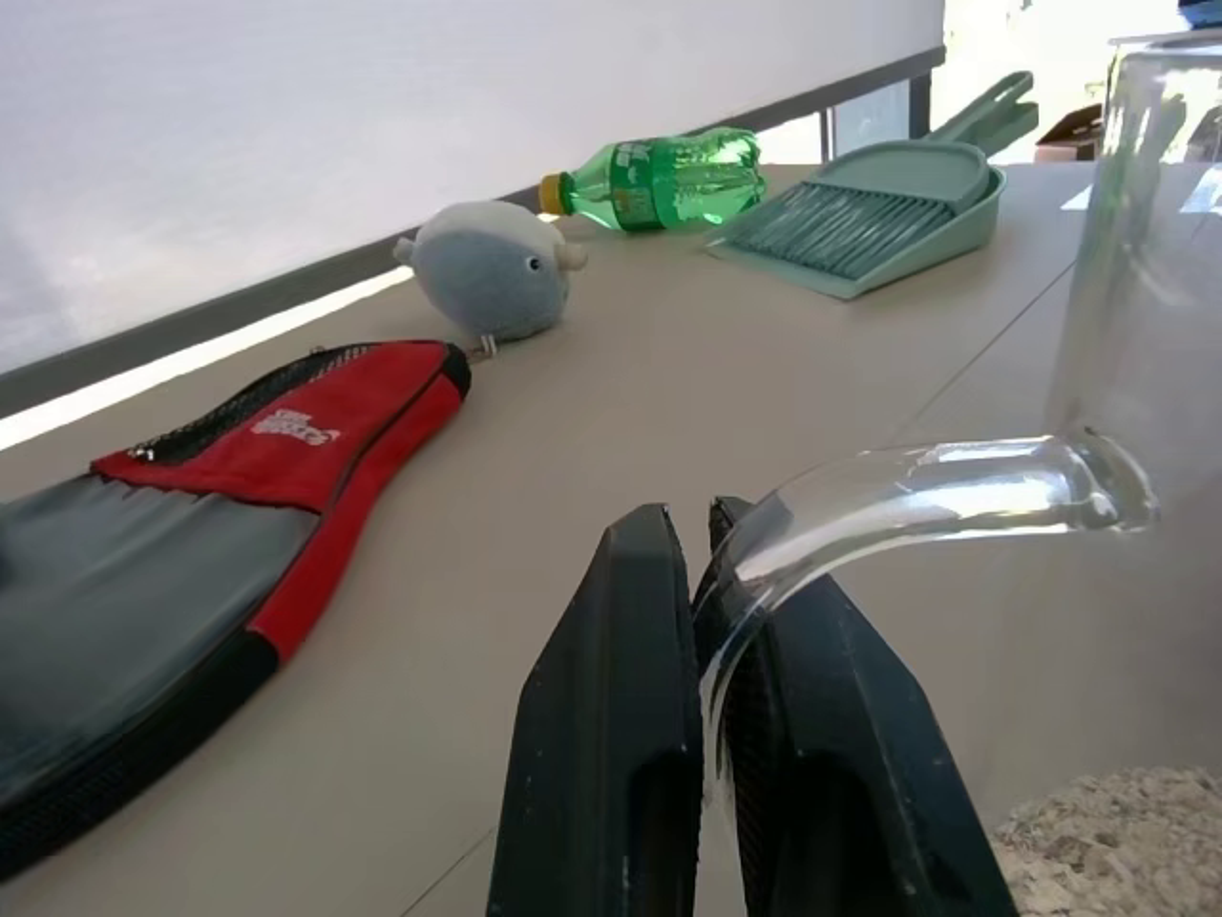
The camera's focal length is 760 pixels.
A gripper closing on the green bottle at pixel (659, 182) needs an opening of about 0.060 metres.
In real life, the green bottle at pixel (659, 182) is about 0.164 metres long.
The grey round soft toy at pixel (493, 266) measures 0.083 metres across.
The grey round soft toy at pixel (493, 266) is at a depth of 0.381 metres.
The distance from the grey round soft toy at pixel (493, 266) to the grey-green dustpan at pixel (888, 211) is 0.223 metres.
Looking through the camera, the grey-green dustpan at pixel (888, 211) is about 0.421 metres away.
